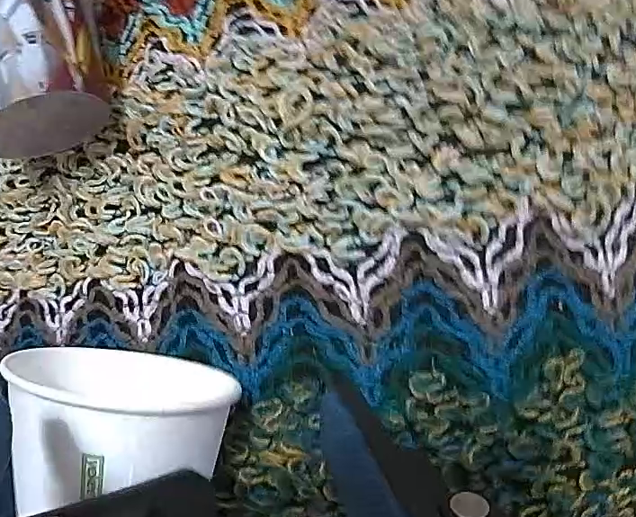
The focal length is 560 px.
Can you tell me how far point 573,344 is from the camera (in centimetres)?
15.6

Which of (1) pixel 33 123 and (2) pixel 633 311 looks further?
(1) pixel 33 123

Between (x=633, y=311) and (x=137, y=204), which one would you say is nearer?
(x=633, y=311)

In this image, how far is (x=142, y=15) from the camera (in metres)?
0.217

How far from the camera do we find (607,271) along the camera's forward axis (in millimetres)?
156

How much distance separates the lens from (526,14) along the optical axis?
172 mm

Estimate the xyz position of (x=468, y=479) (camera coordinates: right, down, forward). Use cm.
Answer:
(4.9, 6.5, 15.6)

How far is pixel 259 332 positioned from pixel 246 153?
6.4 centimetres

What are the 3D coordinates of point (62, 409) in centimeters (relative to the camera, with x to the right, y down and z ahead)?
(-6.2, 3.9, 12.4)

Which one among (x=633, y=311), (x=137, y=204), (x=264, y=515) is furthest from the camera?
(x=137, y=204)

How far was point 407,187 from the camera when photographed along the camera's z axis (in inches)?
6.97

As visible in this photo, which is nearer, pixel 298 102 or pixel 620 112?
pixel 620 112

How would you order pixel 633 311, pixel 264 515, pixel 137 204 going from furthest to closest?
pixel 137 204 > pixel 264 515 > pixel 633 311

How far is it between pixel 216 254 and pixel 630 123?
15.1 centimetres

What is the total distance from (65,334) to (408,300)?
0.442ft

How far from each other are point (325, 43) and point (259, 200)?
0.206 ft

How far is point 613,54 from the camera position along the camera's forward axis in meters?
0.163

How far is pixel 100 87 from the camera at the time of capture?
0.187 metres

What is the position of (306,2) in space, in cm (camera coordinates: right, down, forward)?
(0.0, -9.7, 19.8)

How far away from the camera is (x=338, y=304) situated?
0.178 metres

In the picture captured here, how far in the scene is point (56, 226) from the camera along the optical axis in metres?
0.213

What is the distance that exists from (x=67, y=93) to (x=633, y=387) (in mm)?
209
